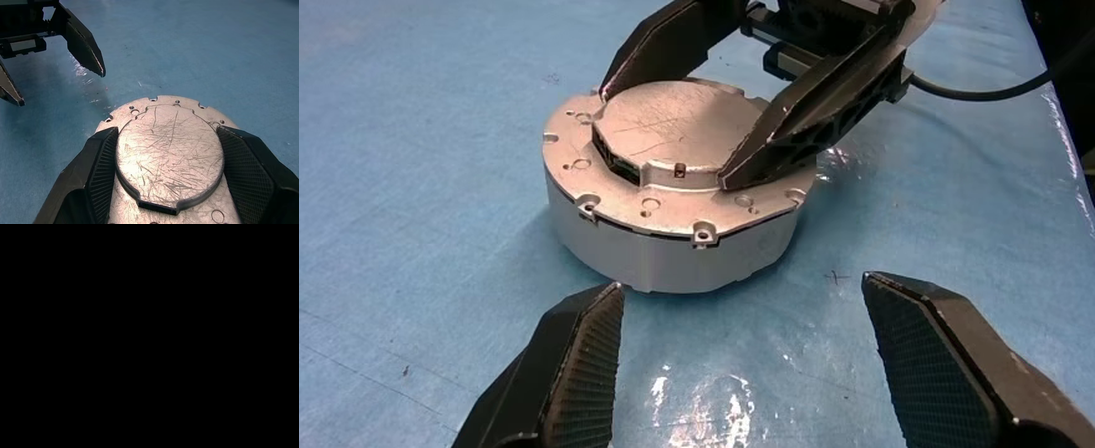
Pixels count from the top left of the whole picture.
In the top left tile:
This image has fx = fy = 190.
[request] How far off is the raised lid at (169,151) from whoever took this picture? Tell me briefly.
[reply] 9.0 centimetres, roughly.
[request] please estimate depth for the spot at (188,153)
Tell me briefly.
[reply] About 8.9 centimetres from the camera.
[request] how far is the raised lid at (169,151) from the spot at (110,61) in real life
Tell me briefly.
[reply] About 18.4 centimetres apart.
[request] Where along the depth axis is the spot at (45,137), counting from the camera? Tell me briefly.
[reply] About 15.9 centimetres.
